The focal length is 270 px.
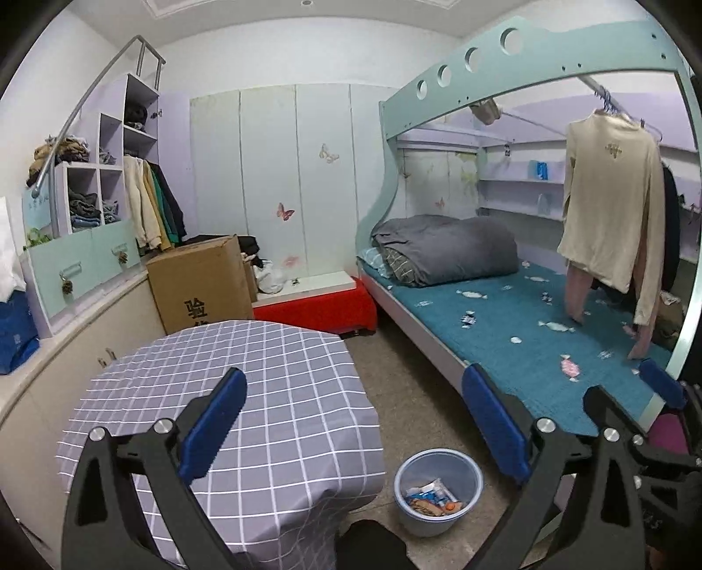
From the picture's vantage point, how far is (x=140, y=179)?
1018mm

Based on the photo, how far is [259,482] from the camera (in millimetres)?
232

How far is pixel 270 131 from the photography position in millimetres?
1581

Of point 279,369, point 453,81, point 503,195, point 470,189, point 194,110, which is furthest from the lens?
point 470,189

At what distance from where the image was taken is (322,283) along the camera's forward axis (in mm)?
1832

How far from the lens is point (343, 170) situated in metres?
1.810

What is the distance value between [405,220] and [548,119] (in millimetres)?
1339

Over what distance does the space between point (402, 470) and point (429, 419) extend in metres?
0.525

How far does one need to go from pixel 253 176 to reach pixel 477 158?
73.73 inches

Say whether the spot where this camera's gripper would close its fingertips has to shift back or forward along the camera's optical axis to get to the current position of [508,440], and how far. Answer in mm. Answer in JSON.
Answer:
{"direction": "back", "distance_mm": 58}

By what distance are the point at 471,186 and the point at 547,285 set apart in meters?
1.180

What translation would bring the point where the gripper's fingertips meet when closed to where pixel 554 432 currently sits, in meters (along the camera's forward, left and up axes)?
(-0.069, -0.067, -0.012)

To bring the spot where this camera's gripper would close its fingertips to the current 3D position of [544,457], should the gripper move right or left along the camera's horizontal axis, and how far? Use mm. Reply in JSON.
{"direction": "right", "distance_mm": 57}

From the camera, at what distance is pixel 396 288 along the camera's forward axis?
1.509 m

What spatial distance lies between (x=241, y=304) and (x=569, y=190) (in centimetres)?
152.0

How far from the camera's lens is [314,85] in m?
1.529

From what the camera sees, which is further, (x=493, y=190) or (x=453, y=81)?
(x=493, y=190)

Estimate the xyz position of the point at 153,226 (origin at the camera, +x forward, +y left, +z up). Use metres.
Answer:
(1.122, 1.073, 0.354)

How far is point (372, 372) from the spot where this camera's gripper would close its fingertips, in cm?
144.3

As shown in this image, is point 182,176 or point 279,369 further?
point 182,176

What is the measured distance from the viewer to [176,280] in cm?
107.8

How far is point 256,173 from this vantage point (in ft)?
5.436

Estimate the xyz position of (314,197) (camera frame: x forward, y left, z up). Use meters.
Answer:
(1.826, 0.280, 0.676)

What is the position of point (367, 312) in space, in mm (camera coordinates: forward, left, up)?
(1816, -90, -132)

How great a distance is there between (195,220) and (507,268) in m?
2.123

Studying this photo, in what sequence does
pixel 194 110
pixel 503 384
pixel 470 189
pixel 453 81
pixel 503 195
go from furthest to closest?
pixel 470 189
pixel 503 195
pixel 194 110
pixel 453 81
pixel 503 384

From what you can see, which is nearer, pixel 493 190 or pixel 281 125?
pixel 281 125
